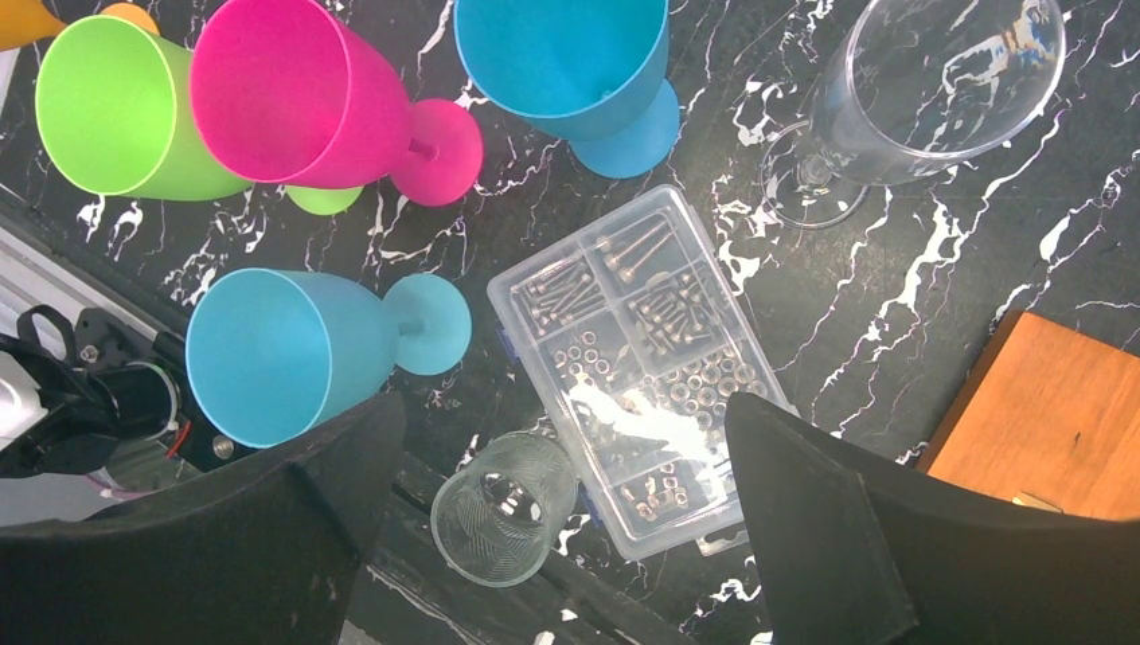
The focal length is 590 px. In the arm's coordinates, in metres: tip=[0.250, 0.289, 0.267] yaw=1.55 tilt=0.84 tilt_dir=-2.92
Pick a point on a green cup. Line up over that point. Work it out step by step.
Green cup: at (124, 148)
Spot straight below the gripper: (653, 336)
Offset right in the image ≈ -0.269 m
Offset up in the image ≈ 0.105 m
Image right, in the arm's axes = (cos(yaw), sin(yaw)) = (cos(1.55), sin(1.55)) = (0.021, 1.000)
Image up, in the arm's axes = (-sin(yaw), cos(yaw)) = (-1.000, 0.021)
Move = offset right × image right + offset up × image up = -0.269 × (0.021, 1.000) + 0.105 × (-1.000, 0.021) = (-0.111, -0.267) m
Target = tip + move = (0.250, 0.289) + (-0.111, -0.267) = (0.139, 0.022) m
Length of the move = √((-0.111)² + (-0.267)²) = 0.289 m
Lined up before moving (within 0.02 m)? 0.289 ≥ 0.02, so no
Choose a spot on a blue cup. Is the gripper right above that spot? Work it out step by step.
Blue cup: at (299, 341)
Spot straight below the gripper: (653, 336)
Offset right in the image ≈ -0.192 m
Offset up in the image ≈ 0.000 m
Image right, in the arm's axes = (cos(yaw), sin(yaw)) = (cos(1.55), sin(1.55)) = (0.021, 1.000)
Image up, in the arm's axes = (-sin(yaw), cos(yaw)) = (-1.000, 0.021)
Move = offset right × image right + offset up × image up = -0.192 × (0.021, 1.000) + 0.000 × (-1.000, 0.021) = (-0.004, -0.192) m
Target = tip + move = (0.250, 0.289) + (-0.004, -0.192) = (0.246, 0.097) m
Length of the move = √((-0.004)² + (-0.192)²) = 0.192 m
Lined up (within 0.02 m)? 0.192 ≥ 0.02, so no
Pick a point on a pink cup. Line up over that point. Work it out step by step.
Pink cup: at (307, 117)
Spot straight below the gripper: (653, 336)
Offset right in the image ≈ -0.183 m
Offset up in the image ≈ 0.125 m
Image right, in the arm's axes = (cos(yaw), sin(yaw)) = (cos(1.55), sin(1.55)) = (0.021, 1.000)
Image up, in the arm's axes = (-sin(yaw), cos(yaw)) = (-1.000, 0.021)
Move = offset right × image right + offset up × image up = -0.183 × (0.021, 1.000) + 0.125 × (-1.000, 0.021) = (-0.129, -0.180) m
Target = tip + move = (0.250, 0.289) + (-0.129, -0.180) = (0.121, 0.109) m
Length of the move = √((-0.129)² + (-0.180)²) = 0.221 m
Lined up before moving (within 0.02 m)? 0.221 ≥ 0.02, so no
